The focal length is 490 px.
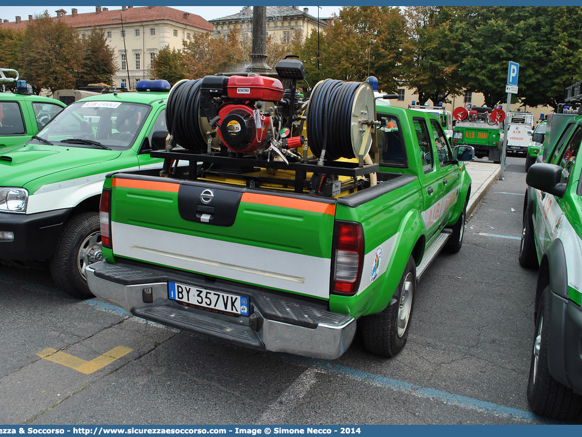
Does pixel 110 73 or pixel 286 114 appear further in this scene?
pixel 110 73

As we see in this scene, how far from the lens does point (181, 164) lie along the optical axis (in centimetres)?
556

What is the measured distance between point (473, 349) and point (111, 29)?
81860 millimetres

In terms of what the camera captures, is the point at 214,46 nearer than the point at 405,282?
No

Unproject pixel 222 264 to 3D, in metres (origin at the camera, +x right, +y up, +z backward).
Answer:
(-0.43, -0.29, -3.12)

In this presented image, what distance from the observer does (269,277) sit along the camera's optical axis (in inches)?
118

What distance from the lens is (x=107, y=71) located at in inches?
1774

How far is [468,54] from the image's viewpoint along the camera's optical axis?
3735 centimetres

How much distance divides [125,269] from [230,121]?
1.27 m

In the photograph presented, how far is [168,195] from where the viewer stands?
3.21 meters

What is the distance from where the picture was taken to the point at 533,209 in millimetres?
5561

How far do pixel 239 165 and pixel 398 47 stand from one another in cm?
3869

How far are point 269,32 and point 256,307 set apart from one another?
5990 centimetres

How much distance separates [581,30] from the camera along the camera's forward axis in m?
34.2

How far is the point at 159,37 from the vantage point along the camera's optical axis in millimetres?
70343

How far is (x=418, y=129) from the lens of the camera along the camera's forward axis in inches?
185

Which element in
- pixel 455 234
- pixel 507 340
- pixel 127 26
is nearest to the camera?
pixel 507 340

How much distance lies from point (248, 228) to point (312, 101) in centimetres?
97

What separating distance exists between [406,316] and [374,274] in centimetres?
103

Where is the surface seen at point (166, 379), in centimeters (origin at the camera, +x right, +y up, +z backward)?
(-85, -110, -335)

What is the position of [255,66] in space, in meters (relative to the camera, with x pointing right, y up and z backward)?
(-0.67, 2.87, -9.29)

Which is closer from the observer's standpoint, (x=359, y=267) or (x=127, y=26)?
(x=359, y=267)

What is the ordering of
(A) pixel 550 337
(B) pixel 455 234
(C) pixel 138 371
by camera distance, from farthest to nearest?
(B) pixel 455 234 → (C) pixel 138 371 → (A) pixel 550 337
